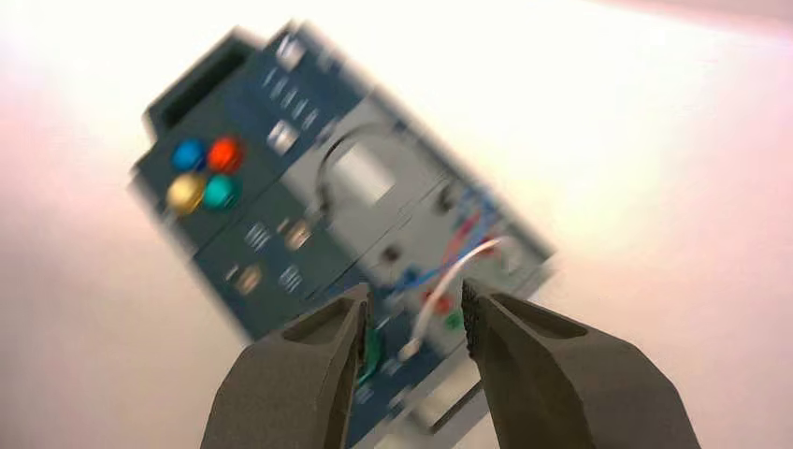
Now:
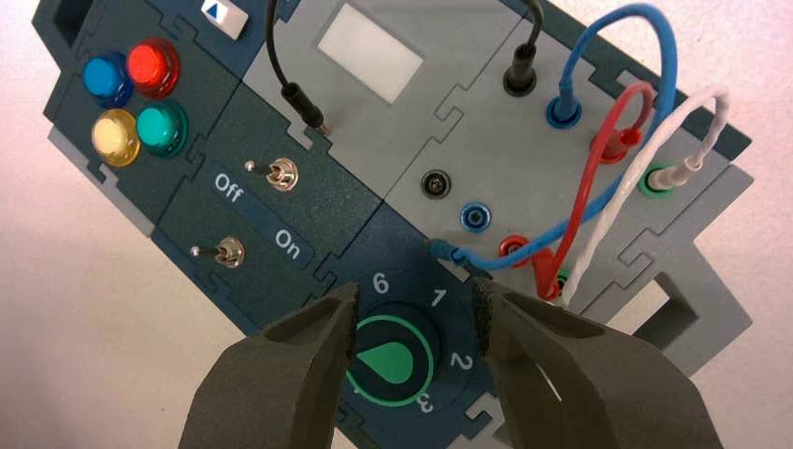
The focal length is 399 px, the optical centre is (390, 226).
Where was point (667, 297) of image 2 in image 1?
hidden
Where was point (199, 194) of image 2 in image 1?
[236, 237]
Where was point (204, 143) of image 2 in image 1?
[248, 206]
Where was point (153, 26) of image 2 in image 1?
[232, 131]
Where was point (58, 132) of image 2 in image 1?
[140, 180]
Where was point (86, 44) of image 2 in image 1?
[182, 131]
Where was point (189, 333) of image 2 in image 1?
[173, 350]
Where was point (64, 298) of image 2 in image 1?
[61, 309]
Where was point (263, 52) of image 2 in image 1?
[301, 161]
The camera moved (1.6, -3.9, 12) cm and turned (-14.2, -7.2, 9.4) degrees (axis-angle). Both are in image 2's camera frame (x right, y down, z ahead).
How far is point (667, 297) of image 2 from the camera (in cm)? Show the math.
Match in image 1: hidden, so can't triangulate
Depth ≈ 17.9 cm
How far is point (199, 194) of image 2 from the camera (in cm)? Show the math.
Match in image 1: (236, 237)
Lens distortion: small
Corrected for the turn = (236, 237) rotated by (14.2, 7.2, -9.4) degrees = (285, 159)
Shift in x = 285 − 199 = 86 px
Pixels from centre = 285 − 390 = -105 px
Depth = (focal length × move right − pixels from centre × move ahead) ÷ shift = (399 × 1.6 − (-105) × 12) ÷ 86 = (638.4 − (-1260)) ÷ 86 = 1898.4 ÷ 86 = 22.1 cm
